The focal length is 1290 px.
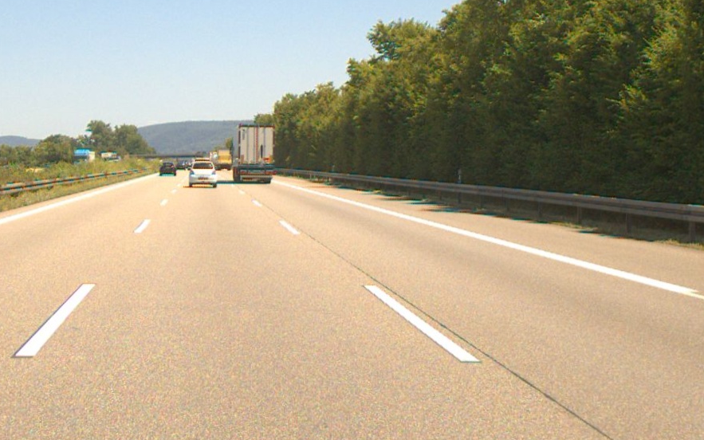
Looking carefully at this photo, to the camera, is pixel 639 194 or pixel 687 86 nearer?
pixel 687 86

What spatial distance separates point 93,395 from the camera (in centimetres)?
830

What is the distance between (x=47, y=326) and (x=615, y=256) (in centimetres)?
1238

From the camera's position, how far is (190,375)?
30.0ft

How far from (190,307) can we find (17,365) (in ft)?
13.3

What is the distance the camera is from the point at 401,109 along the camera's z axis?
2893 inches

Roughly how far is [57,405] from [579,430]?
313 centimetres

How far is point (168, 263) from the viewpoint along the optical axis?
19.4 meters

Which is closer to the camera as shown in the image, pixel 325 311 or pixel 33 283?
pixel 325 311

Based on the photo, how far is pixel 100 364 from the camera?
9587 millimetres

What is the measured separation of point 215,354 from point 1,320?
290 cm

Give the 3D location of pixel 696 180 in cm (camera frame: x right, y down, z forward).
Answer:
(786, -89, 3037)

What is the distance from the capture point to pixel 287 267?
1883 centimetres

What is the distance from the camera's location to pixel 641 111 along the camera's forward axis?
33.5 metres

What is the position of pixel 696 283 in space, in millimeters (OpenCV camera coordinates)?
(4426, 766, 17187)

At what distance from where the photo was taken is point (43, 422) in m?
7.45

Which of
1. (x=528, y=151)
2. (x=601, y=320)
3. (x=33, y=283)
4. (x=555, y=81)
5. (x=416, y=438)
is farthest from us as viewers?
(x=528, y=151)

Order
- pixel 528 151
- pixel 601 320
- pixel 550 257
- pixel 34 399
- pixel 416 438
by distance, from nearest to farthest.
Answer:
pixel 416 438, pixel 34 399, pixel 601 320, pixel 550 257, pixel 528 151

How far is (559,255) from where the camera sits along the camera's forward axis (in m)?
22.1

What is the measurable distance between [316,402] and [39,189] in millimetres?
44847

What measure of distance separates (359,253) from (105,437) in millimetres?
14816

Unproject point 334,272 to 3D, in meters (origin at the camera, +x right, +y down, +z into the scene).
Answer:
(-0.25, 0.70, 18.11)

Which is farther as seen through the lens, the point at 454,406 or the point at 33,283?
the point at 33,283
